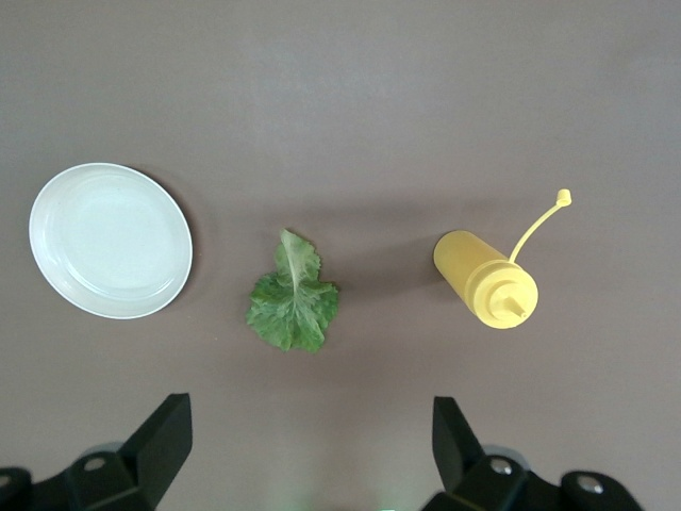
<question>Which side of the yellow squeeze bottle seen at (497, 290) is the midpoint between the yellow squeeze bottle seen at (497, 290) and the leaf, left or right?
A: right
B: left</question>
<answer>B</answer>
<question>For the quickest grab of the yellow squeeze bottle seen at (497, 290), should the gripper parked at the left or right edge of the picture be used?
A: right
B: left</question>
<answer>A</answer>
